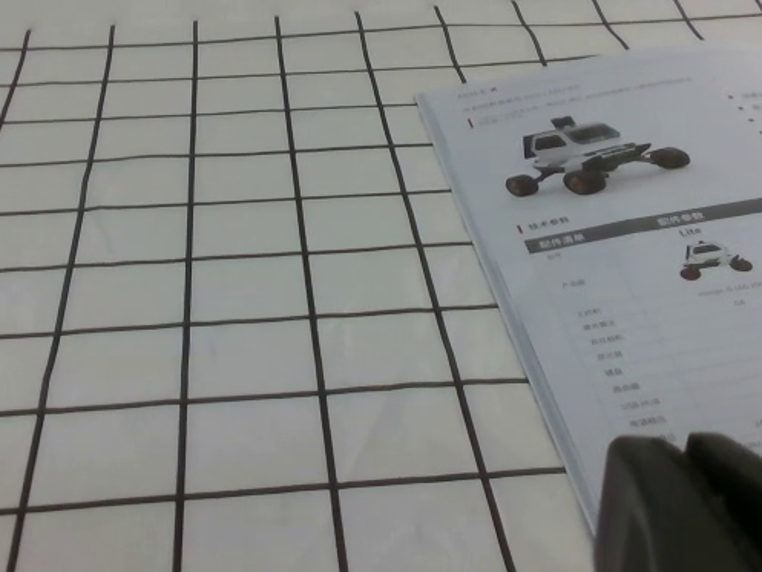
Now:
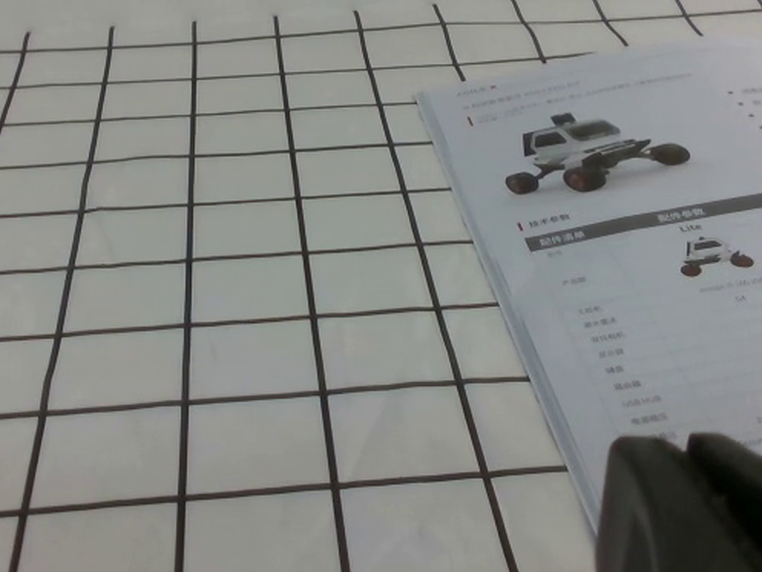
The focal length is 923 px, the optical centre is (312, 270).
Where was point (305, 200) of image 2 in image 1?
[305, 200]
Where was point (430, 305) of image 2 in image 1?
[429, 307]
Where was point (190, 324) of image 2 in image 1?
[189, 323]
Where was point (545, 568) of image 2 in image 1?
[543, 569]
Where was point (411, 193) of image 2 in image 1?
[411, 195]
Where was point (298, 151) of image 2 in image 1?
[298, 151]
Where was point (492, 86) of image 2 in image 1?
[493, 88]
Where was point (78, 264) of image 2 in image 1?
[78, 262]
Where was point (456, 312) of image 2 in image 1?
[455, 313]
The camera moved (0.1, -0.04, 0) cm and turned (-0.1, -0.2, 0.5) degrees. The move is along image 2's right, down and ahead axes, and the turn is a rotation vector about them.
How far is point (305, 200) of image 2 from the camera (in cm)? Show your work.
Match in image 1: (305, 200)
Lens distortion: small
With the camera's turn undone = (305, 200) rotated by (0.1, 0.2, -0.5) degrees = (308, 198)
Shift in x = 308 - 305 = 3 px, too small to triangulate
Depth by eye ≈ 43.6 cm
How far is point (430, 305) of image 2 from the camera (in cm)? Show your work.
Match in image 1: (429, 307)
Lens distortion: small
With the camera's turn undone = (429, 307) rotated by (0.1, 0.2, -0.5) degrees = (433, 304)
Shift in x = 433 - 430 = 3 px, too small to triangulate
Depth by eye ≈ 37.6 cm
